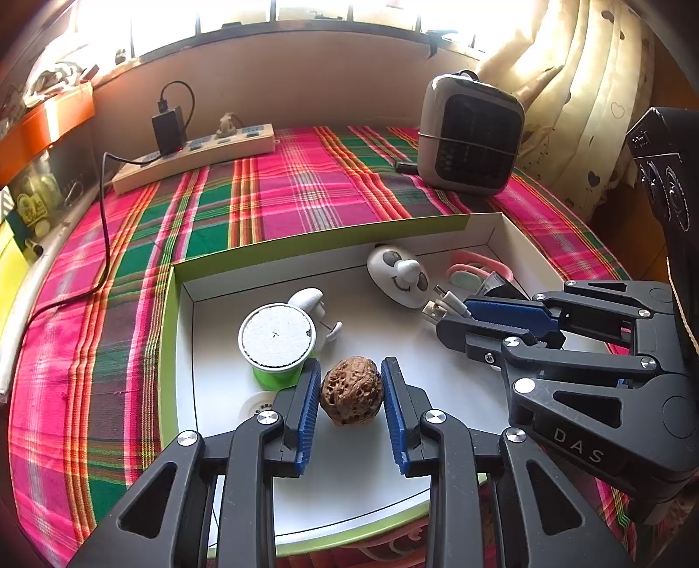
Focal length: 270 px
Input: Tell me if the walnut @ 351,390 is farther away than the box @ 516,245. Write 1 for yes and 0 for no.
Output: 0
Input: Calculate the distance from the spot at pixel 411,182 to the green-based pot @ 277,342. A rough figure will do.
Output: 243mm.
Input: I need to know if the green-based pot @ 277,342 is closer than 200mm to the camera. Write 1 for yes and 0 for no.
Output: 1
